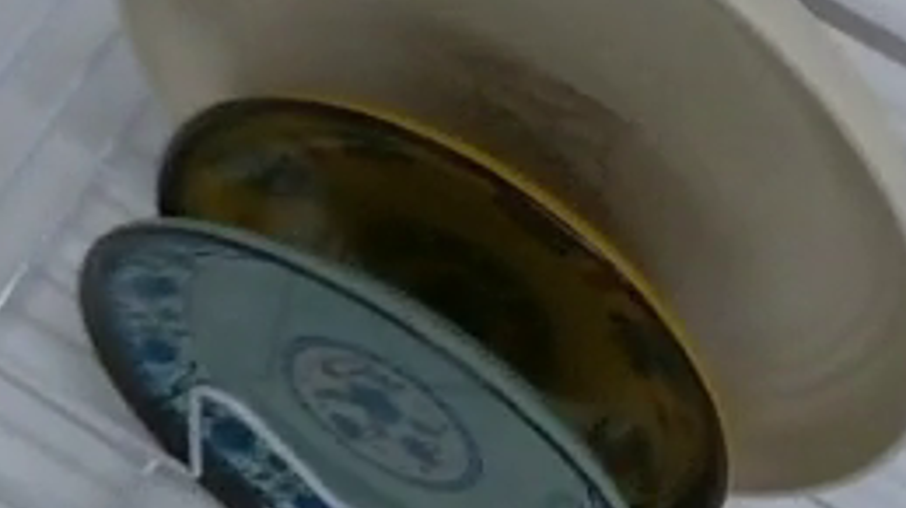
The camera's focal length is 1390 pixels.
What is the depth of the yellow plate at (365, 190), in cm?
29.7
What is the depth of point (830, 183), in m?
0.253
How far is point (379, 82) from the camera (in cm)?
30.7
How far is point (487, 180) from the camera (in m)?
0.273
